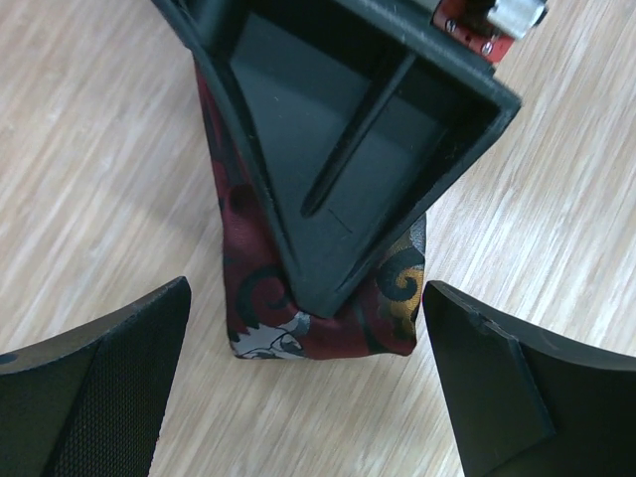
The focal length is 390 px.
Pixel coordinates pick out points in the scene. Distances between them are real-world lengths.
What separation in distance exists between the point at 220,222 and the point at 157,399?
85 mm

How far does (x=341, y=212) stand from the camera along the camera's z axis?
0.340 ft

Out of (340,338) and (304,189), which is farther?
(340,338)

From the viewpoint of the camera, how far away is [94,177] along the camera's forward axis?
0.18m

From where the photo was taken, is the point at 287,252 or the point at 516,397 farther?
the point at 287,252

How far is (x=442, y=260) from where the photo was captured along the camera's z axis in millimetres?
175

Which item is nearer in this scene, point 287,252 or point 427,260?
point 287,252

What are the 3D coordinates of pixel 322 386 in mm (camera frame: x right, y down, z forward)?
(2, 63, 170)

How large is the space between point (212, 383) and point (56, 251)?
94 millimetres

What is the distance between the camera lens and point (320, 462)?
0.17 m

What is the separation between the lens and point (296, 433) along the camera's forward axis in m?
0.17

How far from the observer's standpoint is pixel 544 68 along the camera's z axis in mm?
185

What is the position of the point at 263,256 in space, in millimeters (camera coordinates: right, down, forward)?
(-17, 5, 118)

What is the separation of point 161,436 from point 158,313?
84mm

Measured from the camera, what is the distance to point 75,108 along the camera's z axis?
186mm

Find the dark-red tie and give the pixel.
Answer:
[343, 336]

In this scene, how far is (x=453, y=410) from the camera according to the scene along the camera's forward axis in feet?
0.42

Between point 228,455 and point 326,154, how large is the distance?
14.0 centimetres
